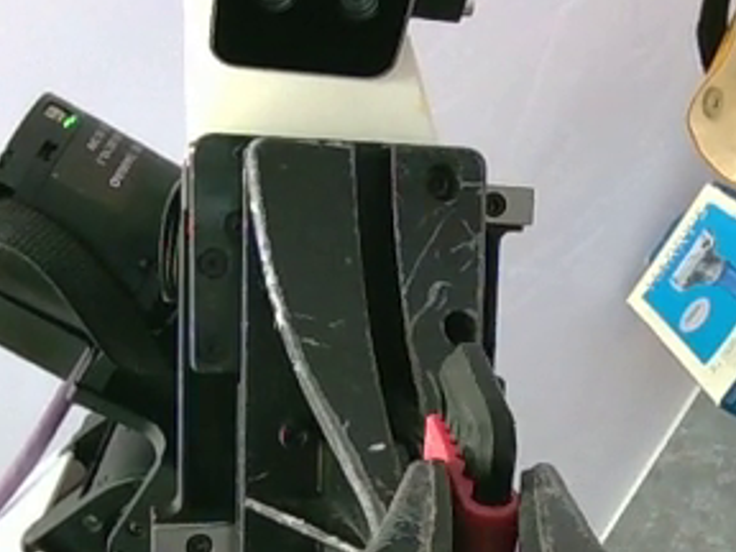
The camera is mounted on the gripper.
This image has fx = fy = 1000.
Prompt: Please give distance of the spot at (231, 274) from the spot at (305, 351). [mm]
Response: Around 34 mm, point to point.

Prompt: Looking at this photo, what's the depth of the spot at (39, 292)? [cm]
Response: 28.5 cm, roughly.

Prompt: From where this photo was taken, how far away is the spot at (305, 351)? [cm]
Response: Around 19.2 cm.

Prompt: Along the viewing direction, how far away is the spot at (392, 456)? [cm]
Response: That's 17.8 cm.

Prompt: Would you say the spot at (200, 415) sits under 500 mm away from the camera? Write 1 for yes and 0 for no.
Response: 1

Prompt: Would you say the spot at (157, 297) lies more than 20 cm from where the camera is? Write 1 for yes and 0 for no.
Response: 1

